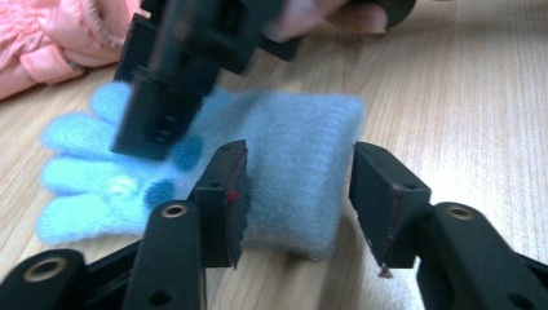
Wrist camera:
I need to know: is the fuzzy cuff at 304,187 over 20 centimeters from the camera? Answer yes or no. no
does the spot at 91,74 sit closer to the lens than the spot at 371,107 does
Answer yes or no. no
For this image, is the camera closer to the spot at 530,120 or not, when compared with the spot at 283,168? Answer yes or no. no
